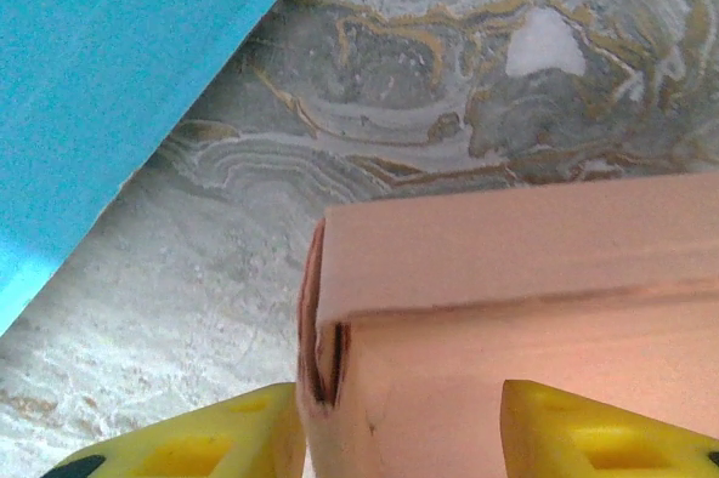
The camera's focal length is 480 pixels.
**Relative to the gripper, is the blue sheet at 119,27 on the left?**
Yes

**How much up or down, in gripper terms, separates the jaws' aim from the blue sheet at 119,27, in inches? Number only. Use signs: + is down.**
-2.6

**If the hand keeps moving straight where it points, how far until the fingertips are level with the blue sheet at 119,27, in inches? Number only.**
1.7

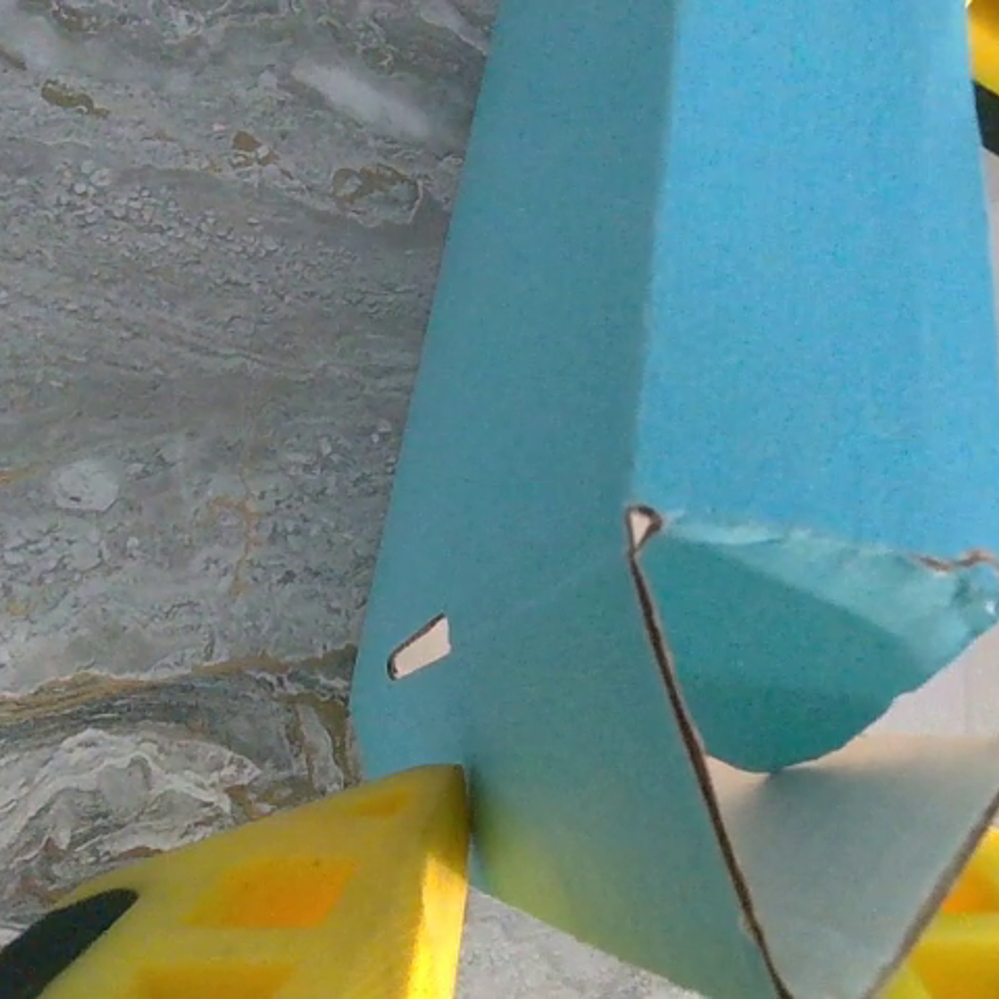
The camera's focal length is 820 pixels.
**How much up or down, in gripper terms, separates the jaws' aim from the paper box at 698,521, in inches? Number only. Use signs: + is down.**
-1.9

